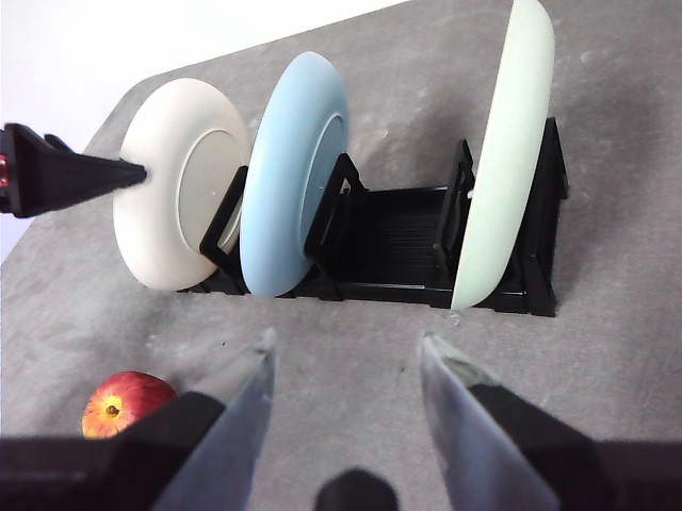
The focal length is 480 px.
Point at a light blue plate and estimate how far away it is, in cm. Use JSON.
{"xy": [302, 137], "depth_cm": 31.3}
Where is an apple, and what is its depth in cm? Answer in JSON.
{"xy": [129, 394], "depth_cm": 39.9}
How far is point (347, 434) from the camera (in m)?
0.359
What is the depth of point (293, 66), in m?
0.321
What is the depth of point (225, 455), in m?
0.090
